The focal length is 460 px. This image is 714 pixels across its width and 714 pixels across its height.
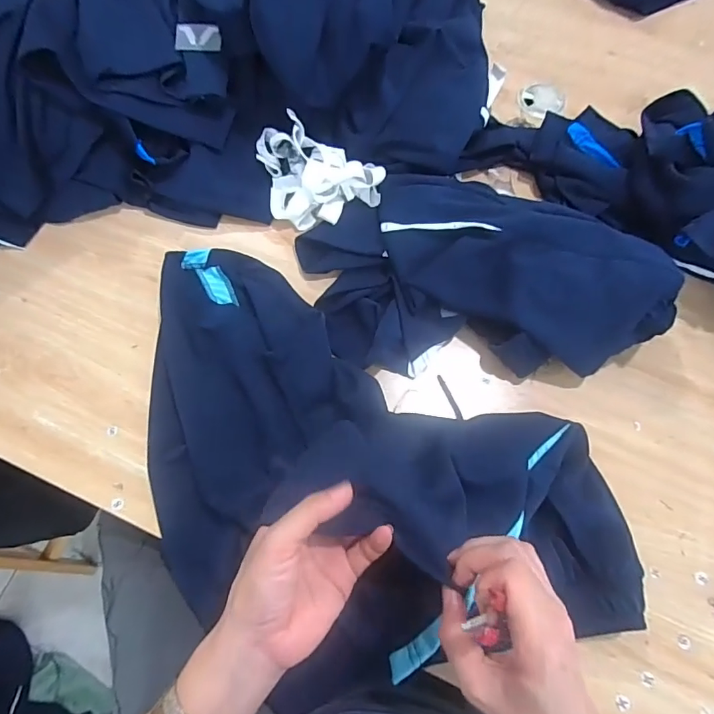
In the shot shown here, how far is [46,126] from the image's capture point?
490 millimetres

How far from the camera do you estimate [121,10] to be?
1.613 ft

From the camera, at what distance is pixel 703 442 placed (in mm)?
501

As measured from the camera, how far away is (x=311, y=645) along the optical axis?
0.285 metres

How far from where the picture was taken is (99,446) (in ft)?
1.573

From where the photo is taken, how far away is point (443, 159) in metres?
0.546

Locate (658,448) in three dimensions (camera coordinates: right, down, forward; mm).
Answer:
(311, 94, 497)

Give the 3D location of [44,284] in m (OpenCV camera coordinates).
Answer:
(-0.367, -0.086, 0.527)

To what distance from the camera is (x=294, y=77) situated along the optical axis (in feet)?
1.574

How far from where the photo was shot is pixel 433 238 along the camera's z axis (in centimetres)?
51.0

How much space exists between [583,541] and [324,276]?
0.374 metres

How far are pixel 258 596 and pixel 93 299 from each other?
1.362 ft

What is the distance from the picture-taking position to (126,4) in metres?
0.493

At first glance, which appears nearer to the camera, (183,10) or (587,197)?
(183,10)

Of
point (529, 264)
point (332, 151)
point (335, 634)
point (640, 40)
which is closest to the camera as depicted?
point (335, 634)

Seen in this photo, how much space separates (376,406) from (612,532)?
0.241 m

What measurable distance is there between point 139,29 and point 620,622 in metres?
0.758

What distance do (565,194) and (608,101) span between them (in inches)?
7.40

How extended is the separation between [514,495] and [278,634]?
0.241m

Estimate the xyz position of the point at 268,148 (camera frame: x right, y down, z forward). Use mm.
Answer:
(-106, -249, 540)

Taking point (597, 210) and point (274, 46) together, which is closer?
point (274, 46)

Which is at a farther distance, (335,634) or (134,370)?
(134,370)

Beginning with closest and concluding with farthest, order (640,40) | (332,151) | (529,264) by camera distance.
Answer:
(529,264)
(332,151)
(640,40)
